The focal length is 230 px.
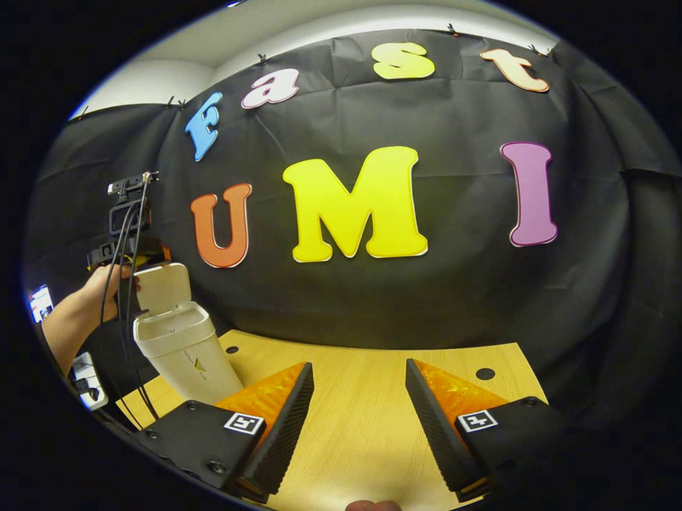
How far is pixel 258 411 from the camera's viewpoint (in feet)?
0.257

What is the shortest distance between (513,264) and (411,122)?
0.498 metres

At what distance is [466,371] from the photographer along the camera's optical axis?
49.0 cm

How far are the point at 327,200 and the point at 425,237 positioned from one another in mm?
262

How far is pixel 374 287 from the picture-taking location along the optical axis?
579 mm

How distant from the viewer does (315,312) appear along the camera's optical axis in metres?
0.660

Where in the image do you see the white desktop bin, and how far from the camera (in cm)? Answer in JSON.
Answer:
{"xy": [190, 355], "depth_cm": 36.4}

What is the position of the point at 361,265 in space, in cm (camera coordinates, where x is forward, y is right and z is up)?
(57.3, 5.1, -2.7)

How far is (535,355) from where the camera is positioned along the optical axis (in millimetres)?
507

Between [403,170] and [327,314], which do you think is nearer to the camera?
[403,170]

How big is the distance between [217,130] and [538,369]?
5.239 feet

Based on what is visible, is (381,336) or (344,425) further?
(381,336)

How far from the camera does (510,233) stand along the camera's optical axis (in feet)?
1.452

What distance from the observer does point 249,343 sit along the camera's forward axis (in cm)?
75.8

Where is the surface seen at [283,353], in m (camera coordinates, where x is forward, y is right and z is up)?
(0.690, -0.203, -0.373)

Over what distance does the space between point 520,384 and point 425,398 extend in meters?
0.582

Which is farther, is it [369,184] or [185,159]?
[185,159]

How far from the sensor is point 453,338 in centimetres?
58.5
